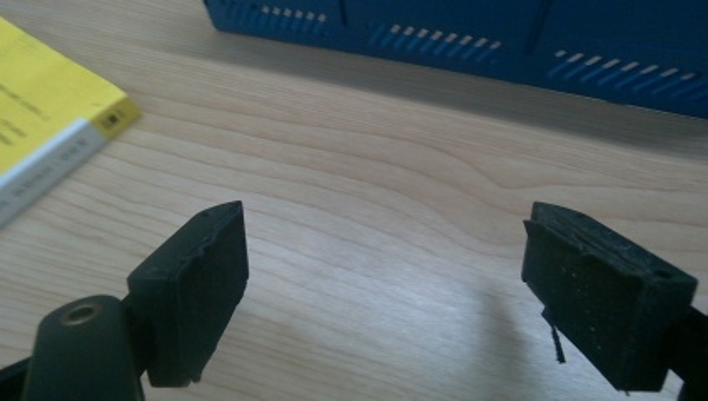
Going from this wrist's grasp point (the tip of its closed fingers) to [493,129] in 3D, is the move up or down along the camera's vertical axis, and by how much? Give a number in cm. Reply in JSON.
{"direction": "up", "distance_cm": 3.6}

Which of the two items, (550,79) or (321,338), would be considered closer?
(321,338)

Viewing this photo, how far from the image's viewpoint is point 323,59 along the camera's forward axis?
186mm

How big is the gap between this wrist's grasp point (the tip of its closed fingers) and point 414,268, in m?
0.023

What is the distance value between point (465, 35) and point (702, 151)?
0.100 m

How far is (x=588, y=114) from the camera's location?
15.1cm

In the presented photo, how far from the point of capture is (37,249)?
0.459 ft

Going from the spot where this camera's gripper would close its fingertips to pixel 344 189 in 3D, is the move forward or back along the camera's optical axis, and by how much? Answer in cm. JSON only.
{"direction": "forward", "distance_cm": 3.0}

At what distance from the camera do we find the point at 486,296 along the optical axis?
4.53 inches

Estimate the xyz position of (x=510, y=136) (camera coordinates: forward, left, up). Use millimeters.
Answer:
(149, -65, 26)

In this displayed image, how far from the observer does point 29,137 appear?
152 mm

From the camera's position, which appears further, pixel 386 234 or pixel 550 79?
pixel 550 79

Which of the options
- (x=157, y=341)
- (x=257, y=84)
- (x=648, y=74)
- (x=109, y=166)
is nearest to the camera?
(x=157, y=341)

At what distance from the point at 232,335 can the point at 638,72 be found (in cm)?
17.6

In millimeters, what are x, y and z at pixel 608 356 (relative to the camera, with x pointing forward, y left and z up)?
(64, -45, -28)

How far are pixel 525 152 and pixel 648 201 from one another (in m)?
0.044

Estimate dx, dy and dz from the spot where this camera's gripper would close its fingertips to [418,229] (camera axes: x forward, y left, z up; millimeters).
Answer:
(18, -14, -4)

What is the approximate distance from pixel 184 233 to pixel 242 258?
0.059ft

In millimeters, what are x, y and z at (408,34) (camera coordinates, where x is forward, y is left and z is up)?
(165, -25, 75)

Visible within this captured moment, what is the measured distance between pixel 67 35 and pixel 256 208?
19.1 centimetres

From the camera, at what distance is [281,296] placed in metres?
0.121

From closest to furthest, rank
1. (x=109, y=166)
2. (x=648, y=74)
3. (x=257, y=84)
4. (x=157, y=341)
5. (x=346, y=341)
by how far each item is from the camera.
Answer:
(x=157, y=341), (x=346, y=341), (x=648, y=74), (x=109, y=166), (x=257, y=84)

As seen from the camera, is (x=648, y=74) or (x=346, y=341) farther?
(x=648, y=74)

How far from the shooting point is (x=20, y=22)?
235 mm

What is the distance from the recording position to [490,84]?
0.166 metres

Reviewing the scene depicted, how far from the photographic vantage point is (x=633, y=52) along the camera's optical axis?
0.438 ft

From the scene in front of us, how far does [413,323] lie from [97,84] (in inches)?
6.85
